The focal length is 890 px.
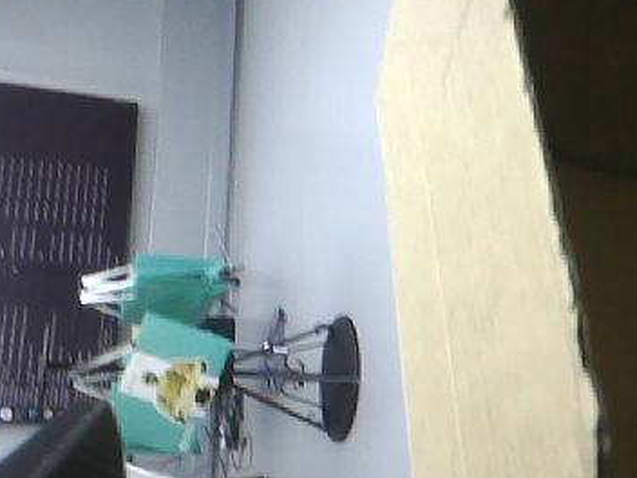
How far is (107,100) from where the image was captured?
223.57 inches

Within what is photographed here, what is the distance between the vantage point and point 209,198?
5.538 metres

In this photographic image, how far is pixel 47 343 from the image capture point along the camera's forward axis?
5.200m

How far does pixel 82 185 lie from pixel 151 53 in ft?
3.277

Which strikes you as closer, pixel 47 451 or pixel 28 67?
pixel 47 451

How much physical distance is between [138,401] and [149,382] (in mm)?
73

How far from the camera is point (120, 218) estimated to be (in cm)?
549.5

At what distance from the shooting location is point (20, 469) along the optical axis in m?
0.098

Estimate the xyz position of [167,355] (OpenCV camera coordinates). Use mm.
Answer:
(-553, 430, 3357)

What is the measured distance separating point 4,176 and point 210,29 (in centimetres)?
160.8

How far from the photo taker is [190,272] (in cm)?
359.9

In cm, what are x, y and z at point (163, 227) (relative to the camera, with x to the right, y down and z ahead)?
(-92.1, -7.2, 543.3)

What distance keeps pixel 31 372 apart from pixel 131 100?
69.39 inches

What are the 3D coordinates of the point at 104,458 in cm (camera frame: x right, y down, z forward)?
(-2.6, 2.7, 11.2)

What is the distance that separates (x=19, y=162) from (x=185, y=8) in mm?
1483

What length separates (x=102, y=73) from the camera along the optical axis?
5.740 m

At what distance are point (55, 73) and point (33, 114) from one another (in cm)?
31.4

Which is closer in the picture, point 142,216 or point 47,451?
point 47,451

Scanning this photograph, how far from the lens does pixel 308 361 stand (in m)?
3.739

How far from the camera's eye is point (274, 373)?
3615mm
